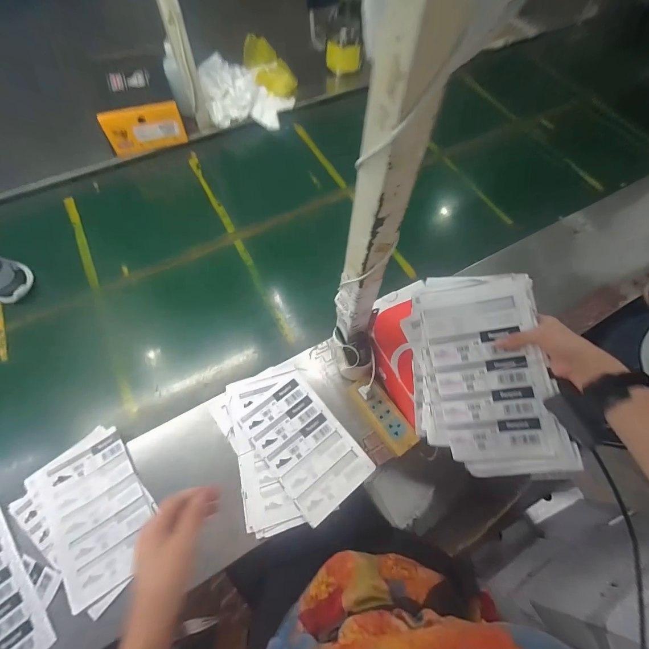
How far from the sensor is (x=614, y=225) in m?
1.275

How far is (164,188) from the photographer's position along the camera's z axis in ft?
3.721

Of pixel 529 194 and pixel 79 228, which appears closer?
pixel 79 228

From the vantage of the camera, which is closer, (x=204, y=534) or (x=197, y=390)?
(x=204, y=534)

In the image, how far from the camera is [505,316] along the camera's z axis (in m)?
0.477

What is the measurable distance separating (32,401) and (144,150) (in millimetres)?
724

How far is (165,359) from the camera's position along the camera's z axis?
0.718m

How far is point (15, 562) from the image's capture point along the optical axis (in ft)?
1.698

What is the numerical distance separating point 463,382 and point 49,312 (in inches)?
38.89

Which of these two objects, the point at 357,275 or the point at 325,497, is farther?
the point at 325,497

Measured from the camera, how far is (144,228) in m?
1.127

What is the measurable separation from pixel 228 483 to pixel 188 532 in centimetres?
23.8

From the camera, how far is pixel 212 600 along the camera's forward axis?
0.656 m

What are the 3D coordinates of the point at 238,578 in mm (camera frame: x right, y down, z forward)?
(-177, 523, 679)

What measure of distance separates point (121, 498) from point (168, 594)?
12.38 inches

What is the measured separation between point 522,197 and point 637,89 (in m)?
1.177

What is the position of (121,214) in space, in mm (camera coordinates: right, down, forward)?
(-644, -349, 1047)

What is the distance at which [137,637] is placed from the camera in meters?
0.287

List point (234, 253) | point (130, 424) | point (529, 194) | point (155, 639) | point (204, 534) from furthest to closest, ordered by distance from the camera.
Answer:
point (529, 194)
point (234, 253)
point (130, 424)
point (204, 534)
point (155, 639)

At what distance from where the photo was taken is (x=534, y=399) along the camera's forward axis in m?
0.464

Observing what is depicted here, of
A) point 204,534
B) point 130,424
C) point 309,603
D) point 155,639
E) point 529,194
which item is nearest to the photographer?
point 155,639

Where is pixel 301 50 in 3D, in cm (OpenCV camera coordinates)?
(-8.1, -96.8, 116.5)

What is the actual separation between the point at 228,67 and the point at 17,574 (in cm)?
124.4
